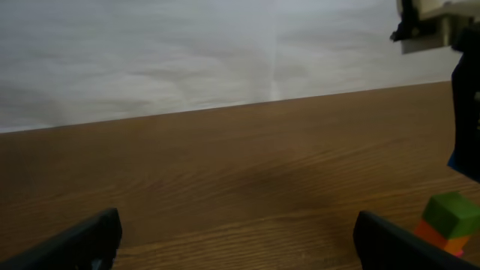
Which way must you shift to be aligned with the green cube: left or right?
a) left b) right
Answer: b
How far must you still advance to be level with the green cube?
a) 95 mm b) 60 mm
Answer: a
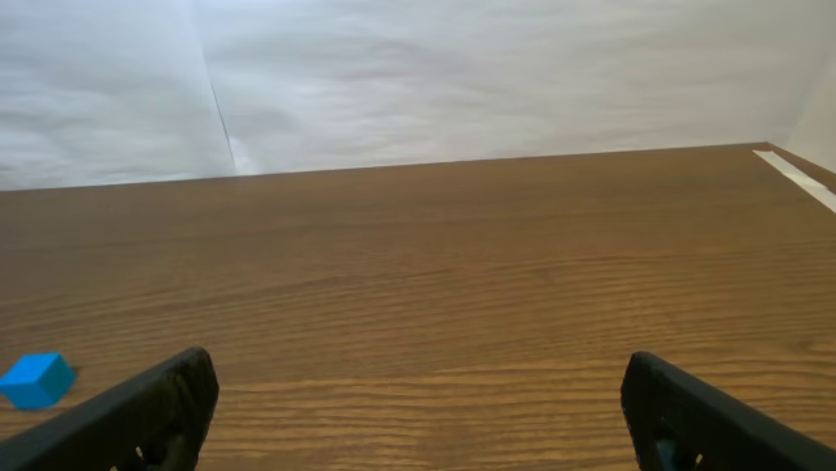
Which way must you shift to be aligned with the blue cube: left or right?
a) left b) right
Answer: a
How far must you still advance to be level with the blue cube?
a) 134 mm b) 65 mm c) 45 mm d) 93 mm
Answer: a
